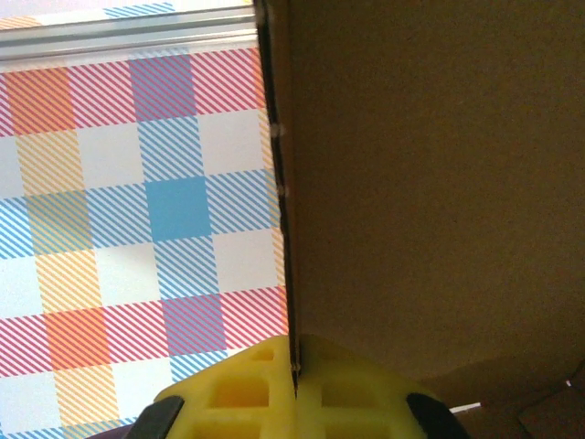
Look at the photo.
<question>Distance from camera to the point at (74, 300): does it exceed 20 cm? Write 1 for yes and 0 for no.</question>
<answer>1</answer>
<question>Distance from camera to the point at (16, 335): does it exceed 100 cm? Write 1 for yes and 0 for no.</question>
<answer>0</answer>
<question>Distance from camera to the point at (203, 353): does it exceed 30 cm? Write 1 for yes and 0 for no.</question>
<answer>1</answer>
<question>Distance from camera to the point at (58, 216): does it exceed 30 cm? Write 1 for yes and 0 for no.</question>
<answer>1</answer>
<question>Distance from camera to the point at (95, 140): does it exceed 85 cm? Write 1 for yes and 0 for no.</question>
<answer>0</answer>
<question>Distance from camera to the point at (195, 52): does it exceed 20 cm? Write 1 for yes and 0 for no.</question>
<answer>1</answer>
